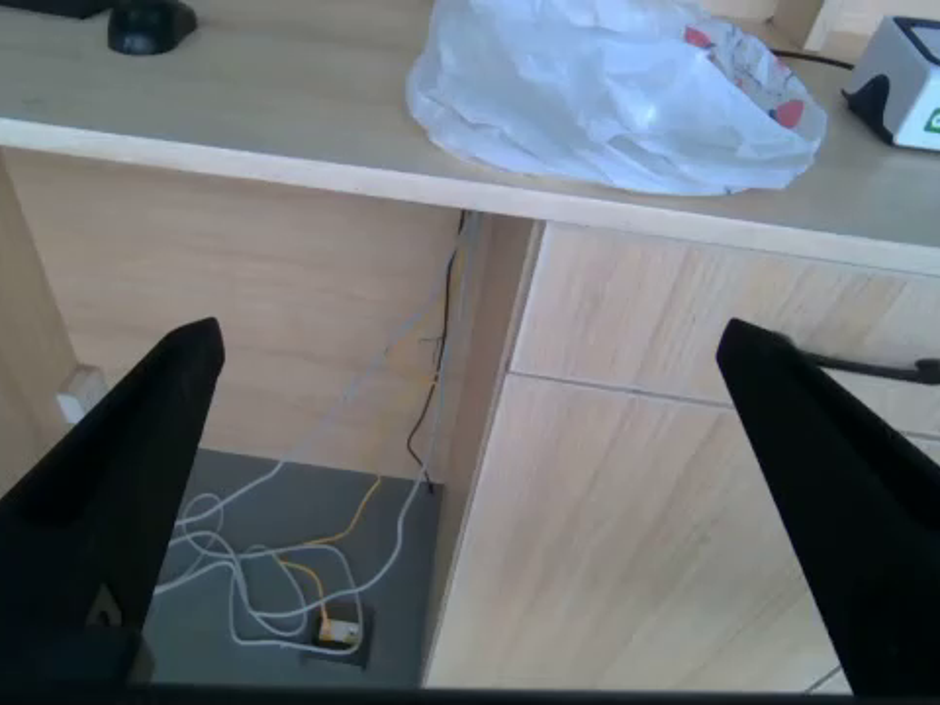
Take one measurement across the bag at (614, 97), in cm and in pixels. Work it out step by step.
Actual size ~ 28.2 cm
Edges: (406, 97), (813, 97)
Apparent size = 813 - 406 = 407 px
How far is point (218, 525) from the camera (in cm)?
124.9
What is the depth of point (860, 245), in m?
0.38
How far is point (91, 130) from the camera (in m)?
0.38
